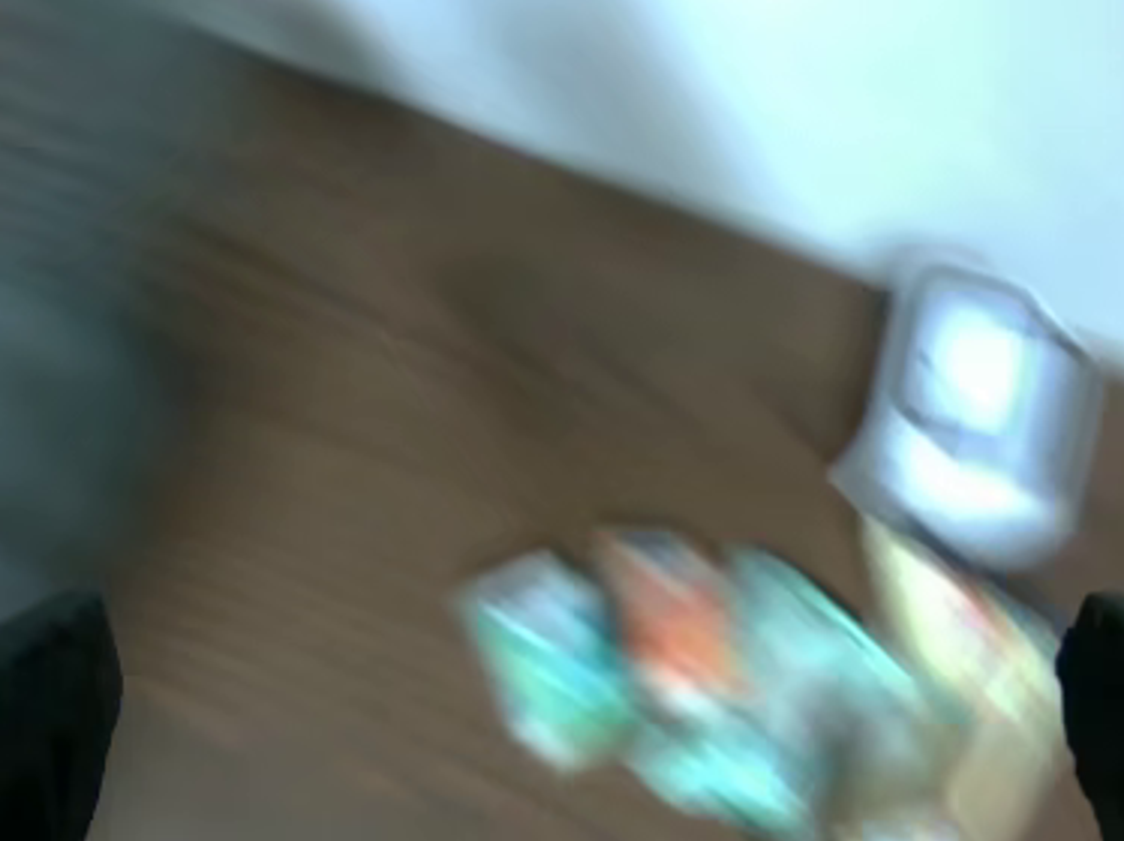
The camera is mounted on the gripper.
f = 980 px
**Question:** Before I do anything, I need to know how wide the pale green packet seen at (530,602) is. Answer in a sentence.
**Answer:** The pale green packet seen at (530,602) has a width of 0.063 m.

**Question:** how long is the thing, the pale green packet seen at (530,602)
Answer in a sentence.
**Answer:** The object referred to as the pale green packet seen at (530,602) is roughly 0.101 m long.

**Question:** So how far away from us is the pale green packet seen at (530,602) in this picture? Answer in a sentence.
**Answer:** The distance from the camera to the pale green packet seen at (530,602) comes out to 0.486 m.

